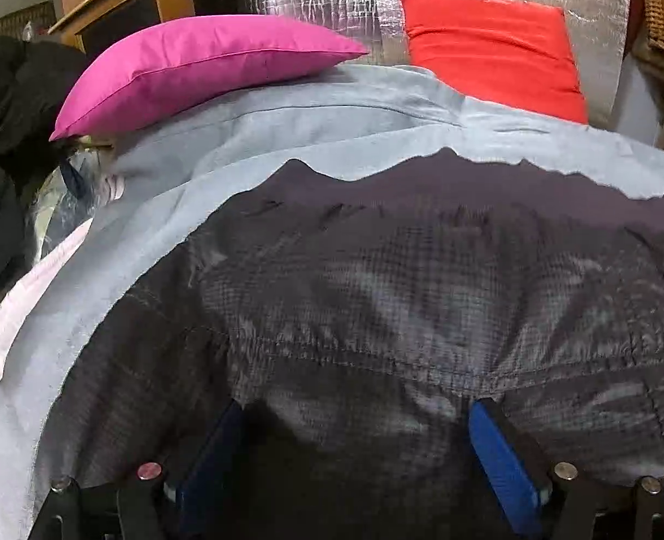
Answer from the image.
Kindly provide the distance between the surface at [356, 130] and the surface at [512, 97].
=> 0.364 meters.
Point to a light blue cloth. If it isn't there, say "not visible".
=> [299, 130]
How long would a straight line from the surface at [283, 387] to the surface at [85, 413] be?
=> 0.088 meters.
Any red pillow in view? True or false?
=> True.
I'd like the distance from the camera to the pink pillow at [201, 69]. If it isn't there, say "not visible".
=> 0.315 meters.
